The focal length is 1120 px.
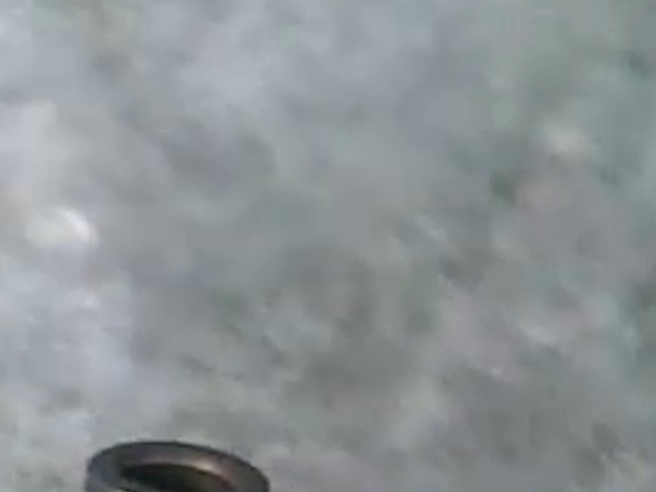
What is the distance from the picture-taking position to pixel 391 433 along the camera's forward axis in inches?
5.49

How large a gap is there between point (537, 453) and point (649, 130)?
1.63 inches

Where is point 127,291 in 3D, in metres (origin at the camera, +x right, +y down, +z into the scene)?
(-0.025, 0.006, 0.136)

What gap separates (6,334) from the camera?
13.5 cm

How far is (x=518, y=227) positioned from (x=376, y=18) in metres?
0.030

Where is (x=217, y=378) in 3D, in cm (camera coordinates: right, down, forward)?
(-1.4, 1.6, 13.8)

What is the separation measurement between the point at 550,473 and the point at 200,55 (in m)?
0.067

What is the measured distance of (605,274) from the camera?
0.463 ft

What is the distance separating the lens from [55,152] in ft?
0.442

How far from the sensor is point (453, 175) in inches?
5.47

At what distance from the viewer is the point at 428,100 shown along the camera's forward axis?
138 millimetres

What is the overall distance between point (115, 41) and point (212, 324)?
36mm

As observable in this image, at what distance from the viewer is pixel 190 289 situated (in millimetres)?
137

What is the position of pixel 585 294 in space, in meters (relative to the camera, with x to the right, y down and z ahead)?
(0.031, 0.006, 0.141)

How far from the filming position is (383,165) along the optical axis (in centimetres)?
13.8

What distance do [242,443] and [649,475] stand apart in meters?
0.051

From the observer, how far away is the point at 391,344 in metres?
0.139
